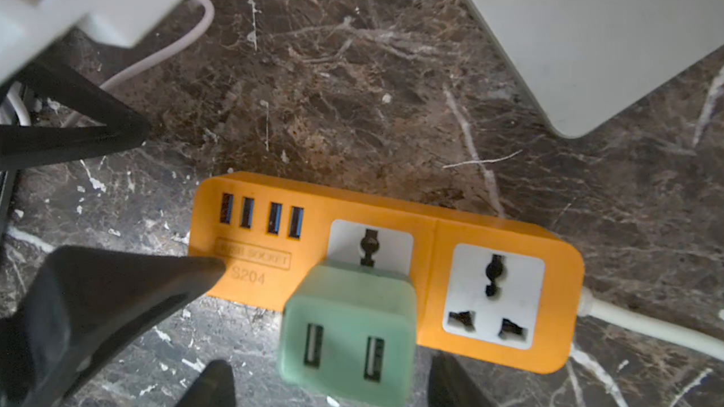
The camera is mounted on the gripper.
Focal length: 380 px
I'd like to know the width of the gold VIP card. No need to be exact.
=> I can't find the gold VIP card in this picture.
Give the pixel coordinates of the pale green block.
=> (345, 337)
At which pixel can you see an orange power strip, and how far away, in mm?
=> (436, 248), 151 mm
